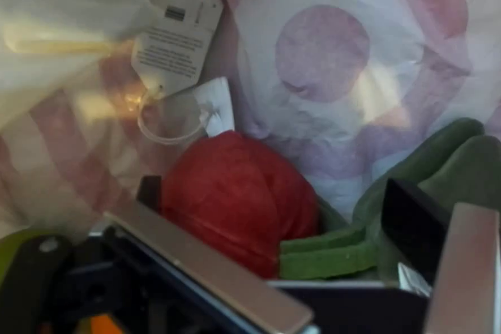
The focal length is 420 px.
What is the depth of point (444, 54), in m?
0.183
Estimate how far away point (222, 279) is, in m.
0.084
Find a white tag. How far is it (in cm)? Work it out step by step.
Position in the image: (172, 44)
Opposite edges: (144, 32), (205, 53)
Apparent size = √((205 − 144)² + (53 − 32)²) = 65 px
Real size ≈ 3.0 cm
Distance = focal length × real size / apparent size = 420 × 3.0 / 65 = 19.4 cm
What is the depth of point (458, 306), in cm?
7.8
